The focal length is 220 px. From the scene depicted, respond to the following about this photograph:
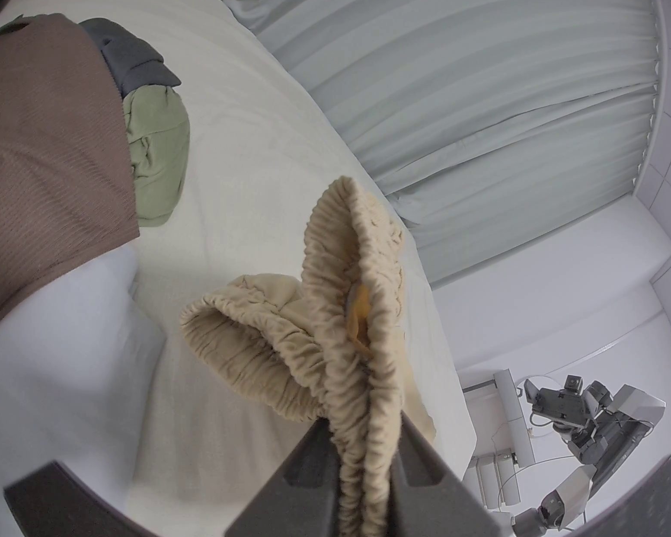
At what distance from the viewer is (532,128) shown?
893 millimetres

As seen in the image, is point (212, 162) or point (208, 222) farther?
point (212, 162)

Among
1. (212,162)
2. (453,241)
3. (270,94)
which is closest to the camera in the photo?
(212,162)

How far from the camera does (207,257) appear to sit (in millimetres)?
193

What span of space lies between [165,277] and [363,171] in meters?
1.130

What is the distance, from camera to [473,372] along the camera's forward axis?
6.314 ft

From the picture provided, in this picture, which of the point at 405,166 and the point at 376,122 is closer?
the point at 376,122

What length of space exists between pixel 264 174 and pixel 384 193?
1.155 meters

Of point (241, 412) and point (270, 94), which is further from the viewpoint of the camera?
point (270, 94)

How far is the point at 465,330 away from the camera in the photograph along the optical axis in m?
1.982

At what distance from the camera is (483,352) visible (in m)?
1.886

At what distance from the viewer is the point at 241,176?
0.276 metres

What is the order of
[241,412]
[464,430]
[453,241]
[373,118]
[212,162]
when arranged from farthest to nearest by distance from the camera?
[453,241], [373,118], [464,430], [212,162], [241,412]

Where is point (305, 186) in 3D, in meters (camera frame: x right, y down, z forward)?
(-0.059, -0.158, 0.421)

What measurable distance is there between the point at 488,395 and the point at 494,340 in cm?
64.1

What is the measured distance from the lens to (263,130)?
37.3cm

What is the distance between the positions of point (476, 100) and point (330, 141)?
842 millimetres

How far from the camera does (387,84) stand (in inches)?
33.76

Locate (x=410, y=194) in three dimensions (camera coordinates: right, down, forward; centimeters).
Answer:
(47.9, -48.7, 138.1)

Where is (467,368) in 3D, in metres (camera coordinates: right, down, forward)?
(1.366, 1.035, 1.953)

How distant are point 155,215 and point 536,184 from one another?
6.574 ft

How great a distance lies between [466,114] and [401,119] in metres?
0.364

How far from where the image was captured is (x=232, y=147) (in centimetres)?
28.2
